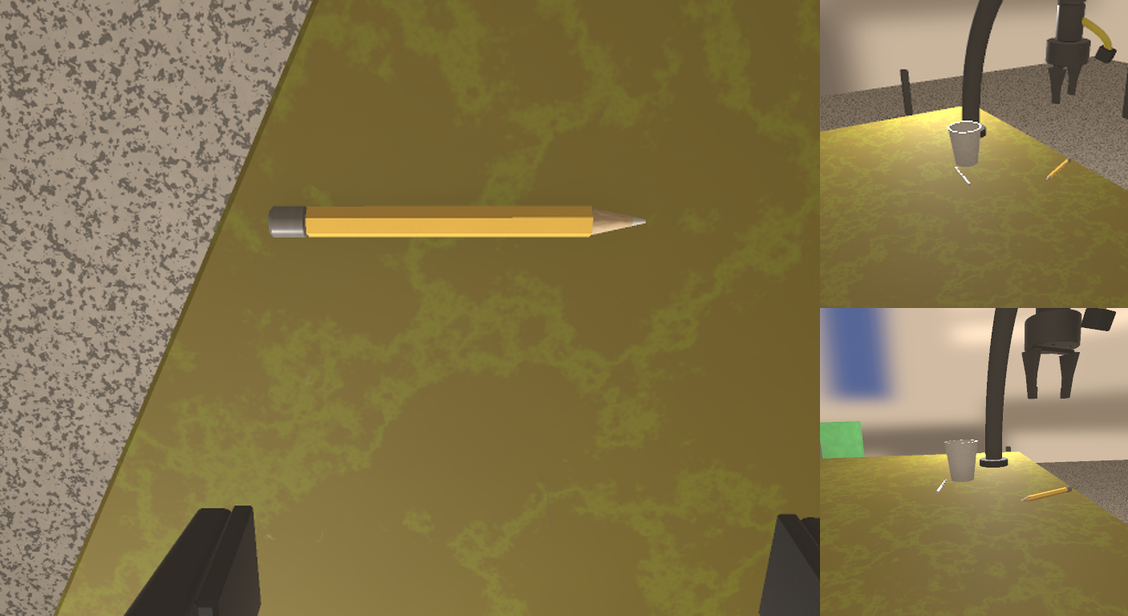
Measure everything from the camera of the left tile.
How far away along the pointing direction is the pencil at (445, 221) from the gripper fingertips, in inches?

6.5 inches.

